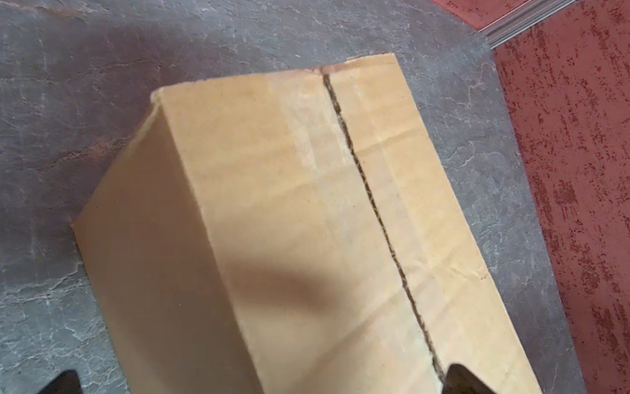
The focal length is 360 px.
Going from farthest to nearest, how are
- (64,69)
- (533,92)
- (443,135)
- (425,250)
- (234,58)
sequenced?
1. (533,92)
2. (443,135)
3. (234,58)
4. (64,69)
5. (425,250)

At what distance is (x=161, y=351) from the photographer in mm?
147

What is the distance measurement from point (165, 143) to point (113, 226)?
0.073 m

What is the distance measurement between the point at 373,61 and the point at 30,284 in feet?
0.706

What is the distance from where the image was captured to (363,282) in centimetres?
12.8

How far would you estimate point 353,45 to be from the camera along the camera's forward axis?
0.464m

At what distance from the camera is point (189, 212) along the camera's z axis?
9.8 centimetres

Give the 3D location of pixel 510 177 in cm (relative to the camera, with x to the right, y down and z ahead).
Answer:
(32.4, -3.3, 66.8)

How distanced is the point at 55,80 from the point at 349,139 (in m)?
0.209

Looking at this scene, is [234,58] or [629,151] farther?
[629,151]

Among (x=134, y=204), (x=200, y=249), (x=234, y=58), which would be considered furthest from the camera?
(x=234, y=58)

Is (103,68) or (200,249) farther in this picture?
(103,68)

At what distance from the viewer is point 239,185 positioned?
10.4cm

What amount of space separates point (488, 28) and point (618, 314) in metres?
0.542

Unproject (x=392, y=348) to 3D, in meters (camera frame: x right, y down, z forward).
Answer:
(0.025, 0.047, 0.129)

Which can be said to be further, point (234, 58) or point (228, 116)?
point (234, 58)

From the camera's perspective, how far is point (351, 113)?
0.479 ft

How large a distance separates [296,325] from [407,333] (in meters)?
0.048

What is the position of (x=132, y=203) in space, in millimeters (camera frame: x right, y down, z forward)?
(-68, 2, 127)

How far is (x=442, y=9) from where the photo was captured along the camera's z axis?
2.211 feet

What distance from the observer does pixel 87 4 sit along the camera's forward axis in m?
0.246

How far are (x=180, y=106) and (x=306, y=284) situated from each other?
62 mm

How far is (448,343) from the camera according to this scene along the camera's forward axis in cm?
14.9
